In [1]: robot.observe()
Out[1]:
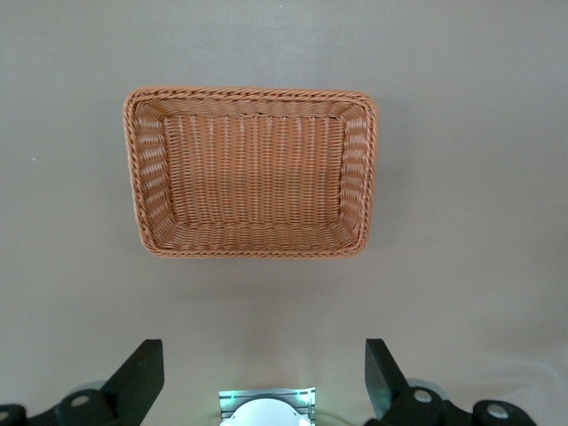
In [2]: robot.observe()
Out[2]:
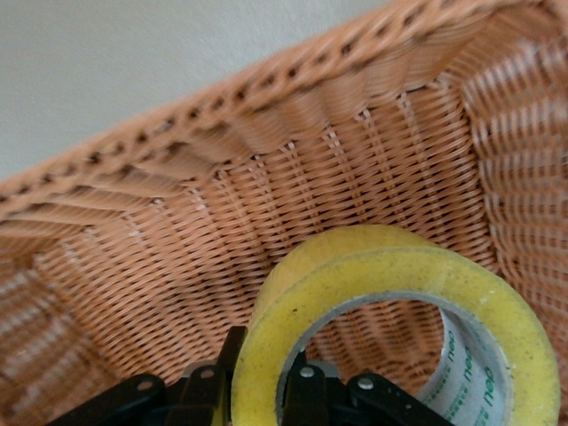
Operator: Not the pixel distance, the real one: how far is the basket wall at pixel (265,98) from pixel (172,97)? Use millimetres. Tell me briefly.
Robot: It comes to 86 millimeters.
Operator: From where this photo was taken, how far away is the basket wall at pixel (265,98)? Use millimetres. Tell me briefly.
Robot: I'd say 133 millimeters.
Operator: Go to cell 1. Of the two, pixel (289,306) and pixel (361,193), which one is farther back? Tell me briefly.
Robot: Pixel (289,306), by depth.
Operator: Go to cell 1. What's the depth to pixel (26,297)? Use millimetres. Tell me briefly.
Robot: It's 595 millimeters away.
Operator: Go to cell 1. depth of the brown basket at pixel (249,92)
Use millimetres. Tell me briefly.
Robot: Roughly 453 millimeters.
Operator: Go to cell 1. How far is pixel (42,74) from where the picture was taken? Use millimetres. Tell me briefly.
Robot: Pixel (42,74) sits about 489 millimeters away.
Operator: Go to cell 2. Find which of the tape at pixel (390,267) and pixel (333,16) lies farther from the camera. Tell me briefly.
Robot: That's pixel (333,16).
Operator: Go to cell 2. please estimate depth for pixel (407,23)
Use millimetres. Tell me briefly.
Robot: Pixel (407,23) sits about 123 millimeters away.
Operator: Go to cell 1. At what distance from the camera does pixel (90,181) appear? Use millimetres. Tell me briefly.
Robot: About 539 millimeters.
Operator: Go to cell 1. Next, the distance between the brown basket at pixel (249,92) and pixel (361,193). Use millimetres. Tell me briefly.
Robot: Estimated: 214 millimeters.
